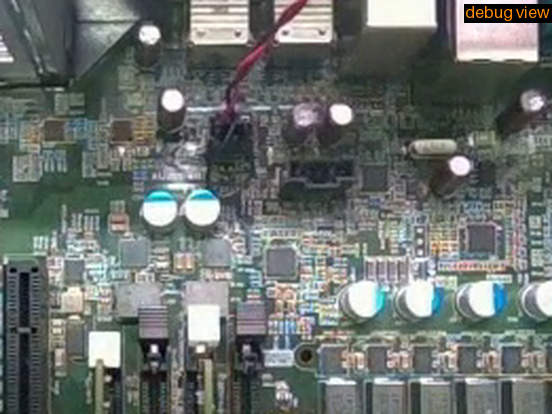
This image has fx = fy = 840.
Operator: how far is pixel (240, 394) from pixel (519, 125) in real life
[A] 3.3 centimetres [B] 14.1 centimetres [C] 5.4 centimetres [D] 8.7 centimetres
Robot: [D] 8.7 centimetres
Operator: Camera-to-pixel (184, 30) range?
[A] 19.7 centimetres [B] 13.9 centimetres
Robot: [A] 19.7 centimetres
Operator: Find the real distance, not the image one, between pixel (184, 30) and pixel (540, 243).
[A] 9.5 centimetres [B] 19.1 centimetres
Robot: [A] 9.5 centimetres
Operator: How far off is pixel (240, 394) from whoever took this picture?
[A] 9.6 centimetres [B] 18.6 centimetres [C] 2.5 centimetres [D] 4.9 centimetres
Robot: [B] 18.6 centimetres
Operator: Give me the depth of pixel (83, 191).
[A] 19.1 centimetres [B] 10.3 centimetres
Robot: [A] 19.1 centimetres
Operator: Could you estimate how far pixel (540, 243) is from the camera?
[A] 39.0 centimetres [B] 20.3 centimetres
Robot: [B] 20.3 centimetres
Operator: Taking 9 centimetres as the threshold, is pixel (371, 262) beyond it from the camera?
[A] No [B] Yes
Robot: [B] Yes
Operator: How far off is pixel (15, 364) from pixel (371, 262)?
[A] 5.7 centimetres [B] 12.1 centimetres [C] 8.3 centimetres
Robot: [C] 8.3 centimetres
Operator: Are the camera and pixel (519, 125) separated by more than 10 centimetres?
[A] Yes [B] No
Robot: [A] Yes
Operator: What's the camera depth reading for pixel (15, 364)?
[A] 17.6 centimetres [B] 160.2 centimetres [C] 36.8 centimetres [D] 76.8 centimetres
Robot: [A] 17.6 centimetres
